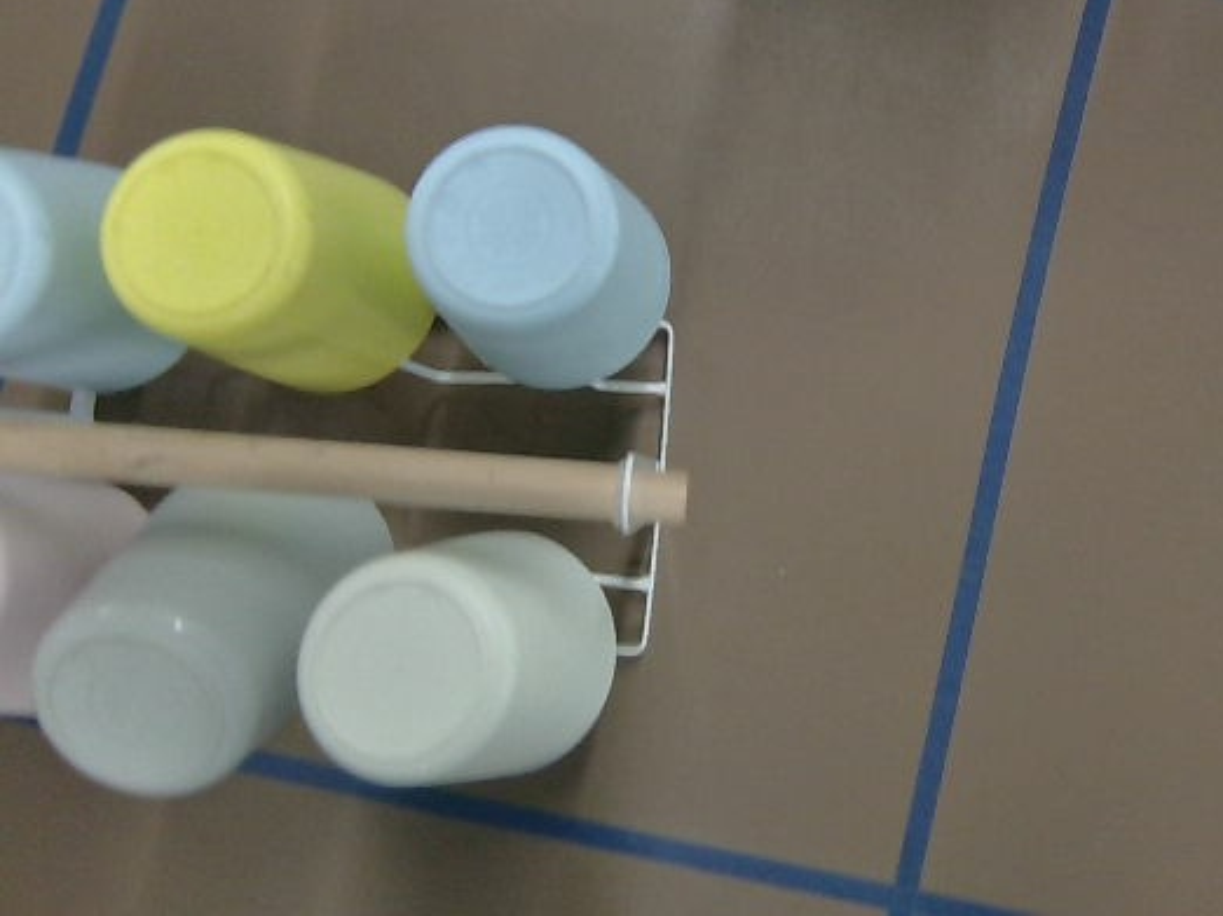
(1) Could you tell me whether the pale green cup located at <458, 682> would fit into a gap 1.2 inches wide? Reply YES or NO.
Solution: NO
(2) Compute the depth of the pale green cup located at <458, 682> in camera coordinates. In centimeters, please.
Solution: 26.7 centimeters
